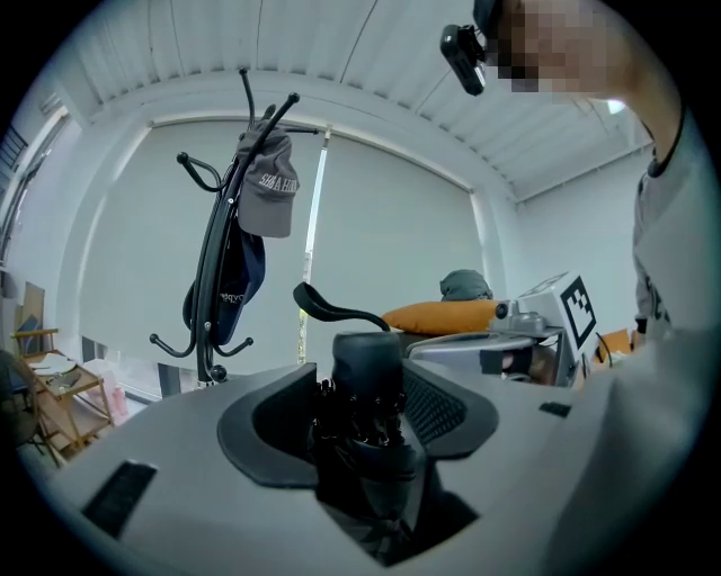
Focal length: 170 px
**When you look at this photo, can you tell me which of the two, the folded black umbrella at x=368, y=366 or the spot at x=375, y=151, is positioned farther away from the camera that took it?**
The spot at x=375, y=151 is more distant.

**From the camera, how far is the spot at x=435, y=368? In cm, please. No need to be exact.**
That's 8cm.

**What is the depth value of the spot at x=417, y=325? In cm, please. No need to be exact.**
Maybe 64cm.

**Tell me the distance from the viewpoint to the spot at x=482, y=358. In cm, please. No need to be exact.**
10cm.

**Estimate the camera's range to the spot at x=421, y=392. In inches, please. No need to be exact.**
Estimated at 3in.

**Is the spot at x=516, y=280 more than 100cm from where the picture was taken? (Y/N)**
Y.

